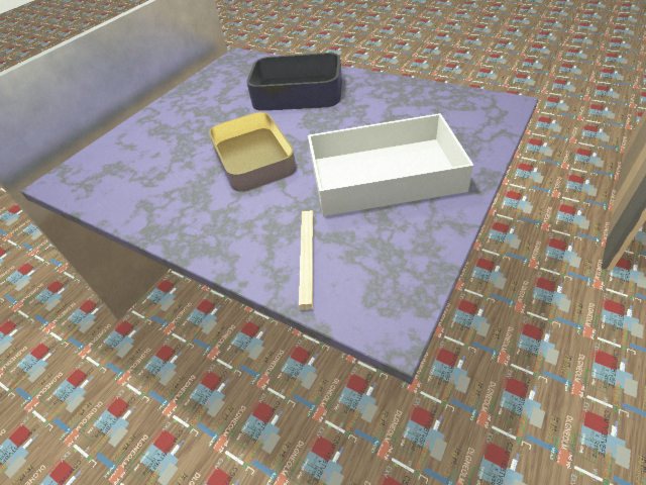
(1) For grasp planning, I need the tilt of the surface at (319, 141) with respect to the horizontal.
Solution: 90°
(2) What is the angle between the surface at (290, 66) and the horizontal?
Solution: 90°
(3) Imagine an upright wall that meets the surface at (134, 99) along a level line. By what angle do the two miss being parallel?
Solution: 0°
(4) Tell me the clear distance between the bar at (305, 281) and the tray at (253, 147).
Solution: 140 mm
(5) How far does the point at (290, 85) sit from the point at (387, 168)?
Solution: 376 mm
